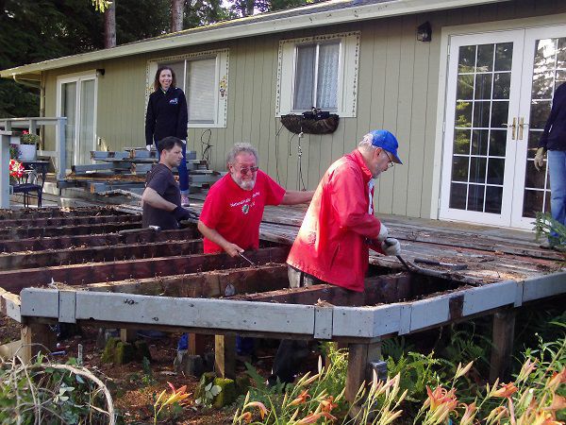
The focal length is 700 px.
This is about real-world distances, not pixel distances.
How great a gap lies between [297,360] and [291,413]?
35.6 inches

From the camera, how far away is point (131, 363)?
15.4 ft

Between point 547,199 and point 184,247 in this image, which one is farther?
point 547,199

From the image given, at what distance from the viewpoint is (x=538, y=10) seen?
23.6 ft

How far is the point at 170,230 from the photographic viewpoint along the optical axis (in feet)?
20.6

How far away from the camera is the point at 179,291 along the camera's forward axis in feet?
13.8

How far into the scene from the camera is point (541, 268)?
4.80m

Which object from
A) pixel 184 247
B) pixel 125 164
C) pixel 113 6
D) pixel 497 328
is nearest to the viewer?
pixel 497 328

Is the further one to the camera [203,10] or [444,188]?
[203,10]

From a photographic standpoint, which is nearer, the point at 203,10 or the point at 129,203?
the point at 129,203

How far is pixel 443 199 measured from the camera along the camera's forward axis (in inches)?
323

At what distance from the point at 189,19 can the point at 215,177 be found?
1809cm

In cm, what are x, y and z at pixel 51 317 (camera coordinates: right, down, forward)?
(-113, 51, 343)

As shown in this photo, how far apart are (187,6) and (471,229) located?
22.8 meters

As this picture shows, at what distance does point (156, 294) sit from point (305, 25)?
6.10m

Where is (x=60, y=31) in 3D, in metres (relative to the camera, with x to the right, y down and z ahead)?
(-7.35, -5.98, 23.27)

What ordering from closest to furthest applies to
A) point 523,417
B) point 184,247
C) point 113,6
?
1. point 523,417
2. point 184,247
3. point 113,6

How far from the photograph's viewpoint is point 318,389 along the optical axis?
134 inches

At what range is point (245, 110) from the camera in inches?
434

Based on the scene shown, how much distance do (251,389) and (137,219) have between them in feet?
14.0

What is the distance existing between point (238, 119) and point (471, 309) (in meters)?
7.66

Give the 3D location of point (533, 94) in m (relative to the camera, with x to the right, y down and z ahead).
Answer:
(2.59, -1.21, 7.27)

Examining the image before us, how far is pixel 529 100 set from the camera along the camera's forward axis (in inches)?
287
